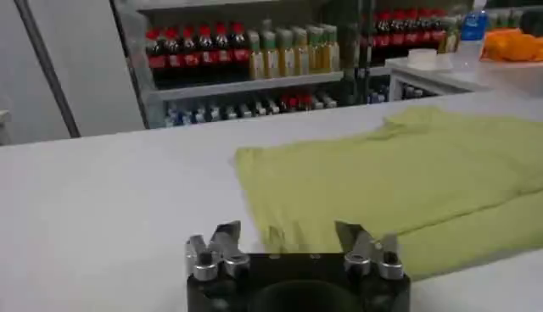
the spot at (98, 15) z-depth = 156.5 cm.
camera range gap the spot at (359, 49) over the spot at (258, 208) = 88.7 cm.
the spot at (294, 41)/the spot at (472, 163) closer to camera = The spot at (472, 163).
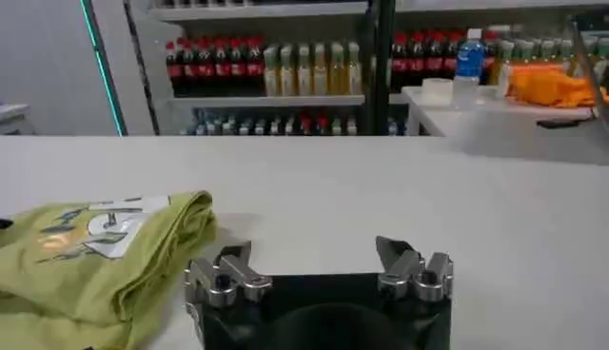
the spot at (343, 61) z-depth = 132.8 cm.
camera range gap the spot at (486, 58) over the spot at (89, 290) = 103.1 cm.
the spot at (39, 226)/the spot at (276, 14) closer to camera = The spot at (39, 226).
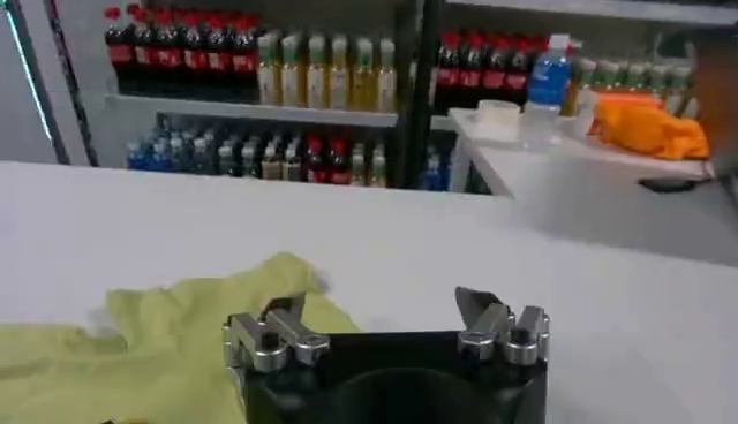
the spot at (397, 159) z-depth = 123.0 cm.
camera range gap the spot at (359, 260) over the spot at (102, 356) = 12.2 cm.
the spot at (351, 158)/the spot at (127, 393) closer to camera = The spot at (127, 393).
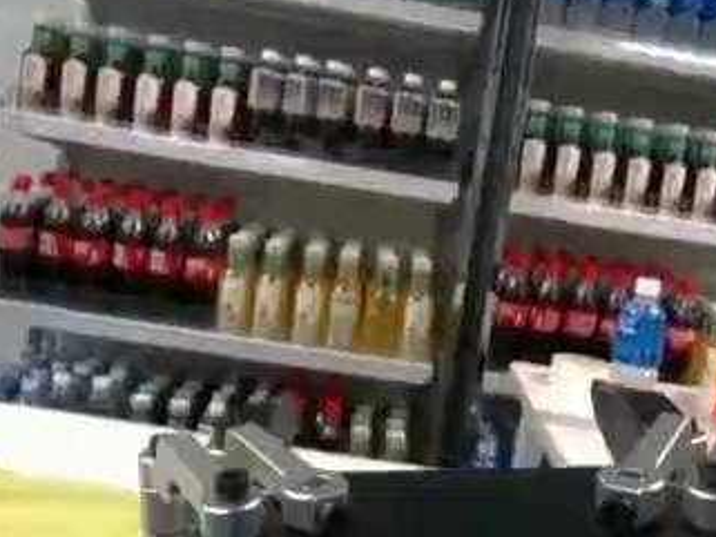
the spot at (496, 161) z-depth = 131.8 cm.
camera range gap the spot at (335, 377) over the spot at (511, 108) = 31.4 cm.
